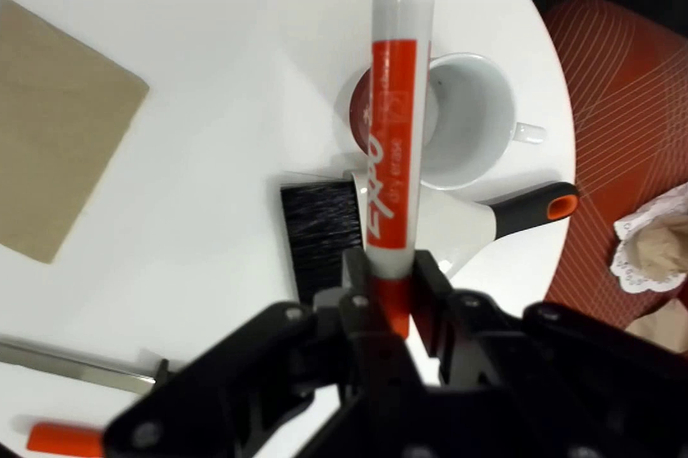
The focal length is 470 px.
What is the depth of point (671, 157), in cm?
90.5
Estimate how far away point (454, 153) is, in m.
0.392
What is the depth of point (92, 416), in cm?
44.5
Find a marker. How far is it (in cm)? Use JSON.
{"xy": [396, 159], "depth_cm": 14.6}
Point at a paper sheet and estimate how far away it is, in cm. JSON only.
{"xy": [27, 134], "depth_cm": 34.0}
